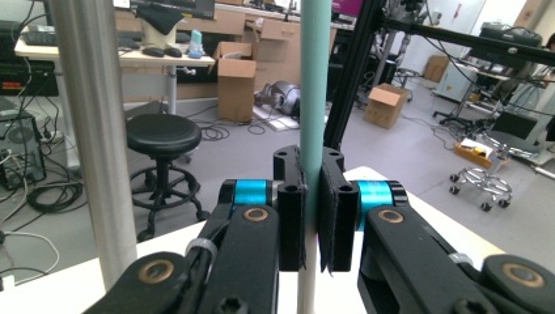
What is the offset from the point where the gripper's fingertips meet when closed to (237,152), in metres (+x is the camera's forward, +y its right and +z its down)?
(1.866, -0.288, -0.040)

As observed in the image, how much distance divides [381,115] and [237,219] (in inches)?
119.42

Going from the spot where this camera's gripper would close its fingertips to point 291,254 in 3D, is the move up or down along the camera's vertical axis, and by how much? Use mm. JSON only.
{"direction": "down", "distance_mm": 21}

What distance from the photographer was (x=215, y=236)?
72 mm

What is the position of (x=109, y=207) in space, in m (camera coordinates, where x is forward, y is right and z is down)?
(0.133, -0.079, 0.024)

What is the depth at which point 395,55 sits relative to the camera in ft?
11.283

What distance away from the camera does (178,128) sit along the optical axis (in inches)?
47.15

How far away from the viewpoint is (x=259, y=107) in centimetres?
265.2

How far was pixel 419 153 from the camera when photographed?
2510 millimetres

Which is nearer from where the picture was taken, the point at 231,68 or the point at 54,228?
the point at 54,228

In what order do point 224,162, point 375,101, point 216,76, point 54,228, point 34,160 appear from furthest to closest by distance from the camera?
point 375,101 > point 216,76 > point 224,162 > point 34,160 > point 54,228

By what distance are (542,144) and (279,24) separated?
3094 millimetres

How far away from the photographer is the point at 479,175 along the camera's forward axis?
2040 mm

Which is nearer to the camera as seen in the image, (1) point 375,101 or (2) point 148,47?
(2) point 148,47

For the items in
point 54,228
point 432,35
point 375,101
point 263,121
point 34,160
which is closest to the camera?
point 432,35

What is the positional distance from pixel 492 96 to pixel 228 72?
322.3 centimetres

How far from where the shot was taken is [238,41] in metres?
2.634

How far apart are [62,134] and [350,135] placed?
7.105 ft

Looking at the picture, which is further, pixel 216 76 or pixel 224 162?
pixel 216 76

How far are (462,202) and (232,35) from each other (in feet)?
7.532

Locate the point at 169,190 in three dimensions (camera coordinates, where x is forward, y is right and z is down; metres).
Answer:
(1.306, -0.498, 0.153)

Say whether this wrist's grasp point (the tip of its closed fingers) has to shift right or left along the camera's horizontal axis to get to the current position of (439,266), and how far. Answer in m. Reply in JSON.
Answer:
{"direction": "right", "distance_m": 0.022}

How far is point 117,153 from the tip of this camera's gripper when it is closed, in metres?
0.082

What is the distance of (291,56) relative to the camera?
9.722ft

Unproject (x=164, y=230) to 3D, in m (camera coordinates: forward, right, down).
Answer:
(1.269, -0.508, 0.331)

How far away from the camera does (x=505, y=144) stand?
5.619ft

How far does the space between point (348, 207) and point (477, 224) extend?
2088 millimetres
